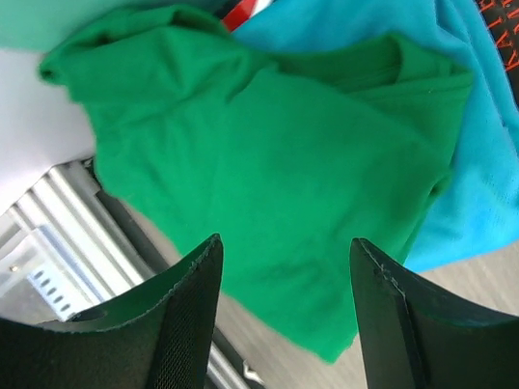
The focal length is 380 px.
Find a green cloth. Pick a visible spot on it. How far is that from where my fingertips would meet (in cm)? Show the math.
Where the fingertips would meet: at (289, 245), depth ≈ 14.9 cm
Green cloth: at (293, 155), depth ≈ 18.1 cm
Forward = object depth - fingertip depth = 18.1 - 14.9 = 3.2 cm
Right of the fingertips ≈ 0.1 cm
Down from the fingertips ≈ -3.9 cm
Total distance = sqrt(forward^2 + right^2 + down^2) = sqrt(3.2^2 + 0.1^2 + (-3.9)^2) = 5.0 cm
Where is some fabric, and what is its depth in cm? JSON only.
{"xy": [500, 199], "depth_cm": 19.2}
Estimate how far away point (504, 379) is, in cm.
5.1
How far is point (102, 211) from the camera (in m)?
0.355
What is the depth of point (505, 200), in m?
0.190
